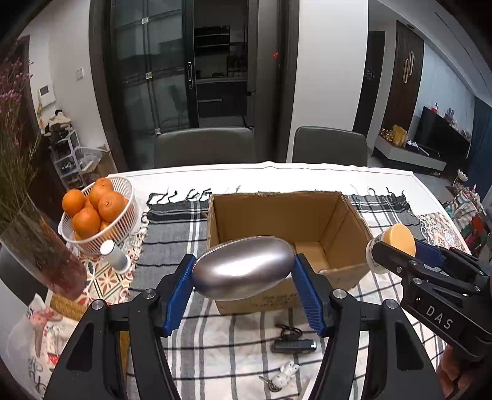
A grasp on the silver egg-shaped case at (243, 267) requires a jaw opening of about 0.034 m.
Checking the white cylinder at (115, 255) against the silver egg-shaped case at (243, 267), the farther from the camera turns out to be the white cylinder.
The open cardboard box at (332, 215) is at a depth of 0.335 m.
